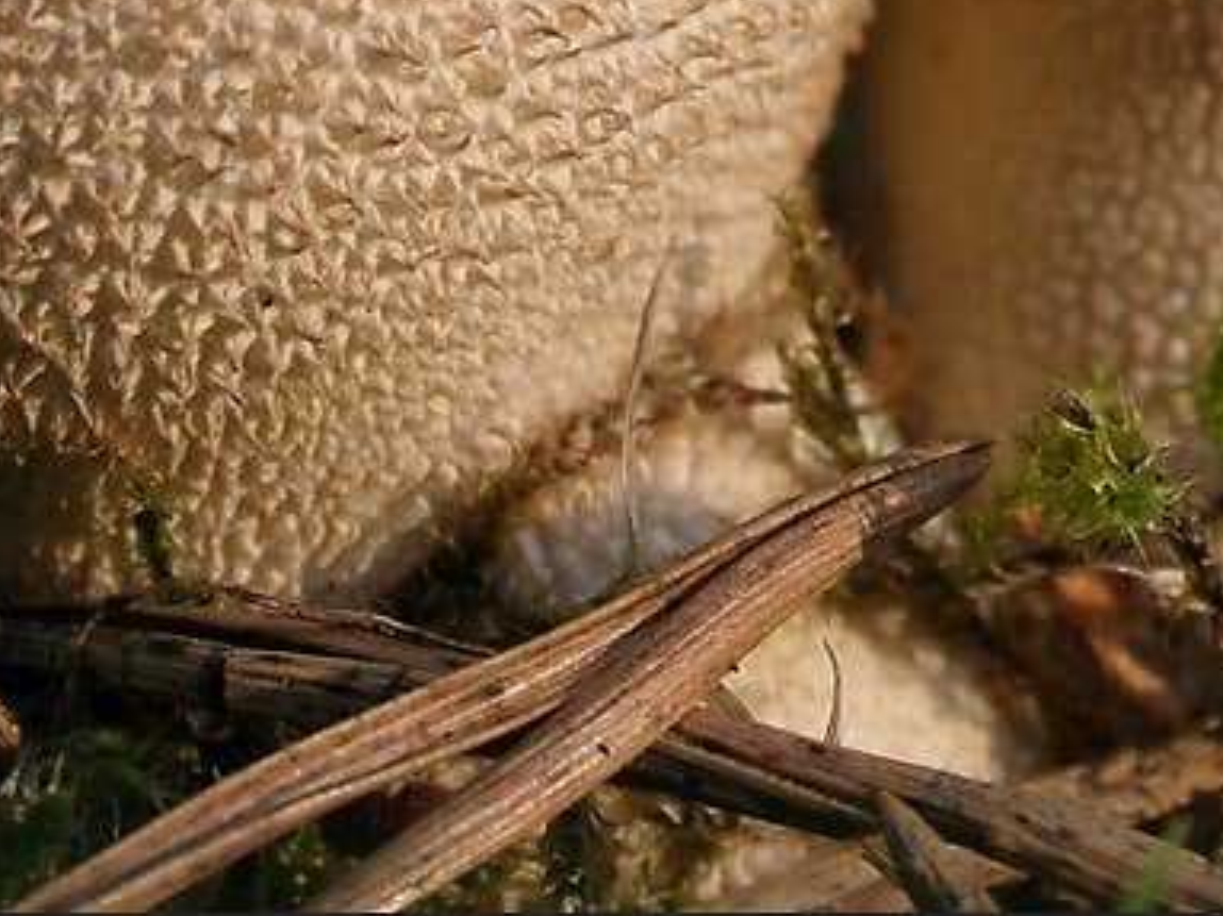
<question>For a two-finger grasp, how wide is the dry twig @ (442, 713)?</question>
<answer>0.002 m</answer>
